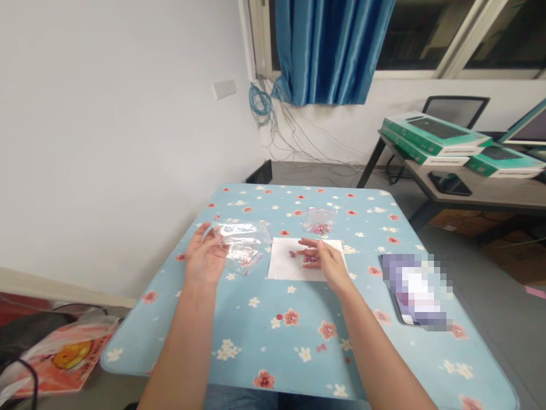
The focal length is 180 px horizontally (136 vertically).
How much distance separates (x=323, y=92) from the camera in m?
1.48

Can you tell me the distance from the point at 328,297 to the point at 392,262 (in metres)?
0.17

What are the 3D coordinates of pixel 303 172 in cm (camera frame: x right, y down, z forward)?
(34.8, -48.4, 202.4)

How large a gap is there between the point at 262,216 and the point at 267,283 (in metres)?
0.24

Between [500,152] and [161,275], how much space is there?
1161mm

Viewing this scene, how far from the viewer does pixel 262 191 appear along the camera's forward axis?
63.7 cm

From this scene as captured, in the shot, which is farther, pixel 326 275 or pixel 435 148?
pixel 435 148

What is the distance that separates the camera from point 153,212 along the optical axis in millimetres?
647

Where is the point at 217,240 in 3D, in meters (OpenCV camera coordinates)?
(-0.092, 0.079, 0.310)

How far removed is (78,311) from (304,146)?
2.34 metres

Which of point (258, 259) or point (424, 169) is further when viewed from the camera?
point (424, 169)

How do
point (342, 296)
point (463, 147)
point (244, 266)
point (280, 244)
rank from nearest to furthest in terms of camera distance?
point (342, 296) < point (244, 266) < point (280, 244) < point (463, 147)

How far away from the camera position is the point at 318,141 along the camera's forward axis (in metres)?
1.99

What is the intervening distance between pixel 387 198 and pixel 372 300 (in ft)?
1.34

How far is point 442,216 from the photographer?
1241 millimetres

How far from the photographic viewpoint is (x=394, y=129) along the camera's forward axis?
856 millimetres

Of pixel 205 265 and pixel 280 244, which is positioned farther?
pixel 280 244

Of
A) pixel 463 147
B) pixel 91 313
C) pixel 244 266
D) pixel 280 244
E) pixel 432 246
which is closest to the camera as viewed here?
pixel 244 266

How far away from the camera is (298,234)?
0.47m

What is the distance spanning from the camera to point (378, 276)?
0.37m

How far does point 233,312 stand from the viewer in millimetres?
331

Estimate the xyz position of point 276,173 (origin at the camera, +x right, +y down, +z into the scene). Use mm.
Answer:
(43, -455, 1991)

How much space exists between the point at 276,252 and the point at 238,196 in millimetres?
293
